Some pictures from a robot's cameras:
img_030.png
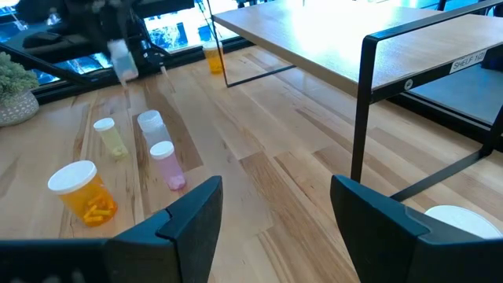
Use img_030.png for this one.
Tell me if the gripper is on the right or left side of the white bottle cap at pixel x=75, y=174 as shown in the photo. Right
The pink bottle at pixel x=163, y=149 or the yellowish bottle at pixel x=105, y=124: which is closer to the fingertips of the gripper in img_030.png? The pink bottle
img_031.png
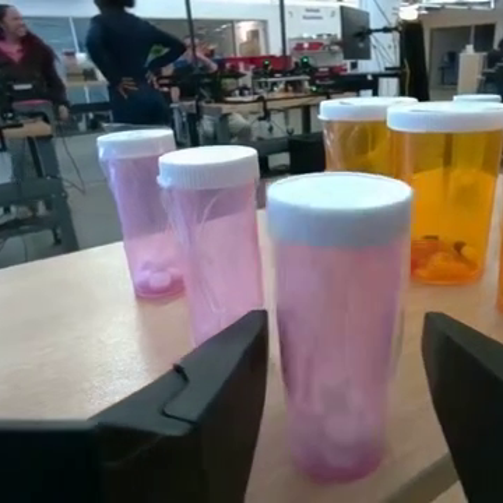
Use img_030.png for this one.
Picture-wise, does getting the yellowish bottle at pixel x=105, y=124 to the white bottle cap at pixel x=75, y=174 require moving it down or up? Down
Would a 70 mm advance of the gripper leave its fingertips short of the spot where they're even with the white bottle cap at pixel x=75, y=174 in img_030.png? Yes
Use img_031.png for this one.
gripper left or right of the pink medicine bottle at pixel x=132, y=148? Right
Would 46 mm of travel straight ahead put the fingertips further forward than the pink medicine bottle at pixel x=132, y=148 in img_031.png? No
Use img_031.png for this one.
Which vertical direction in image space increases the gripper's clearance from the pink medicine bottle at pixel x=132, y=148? Down
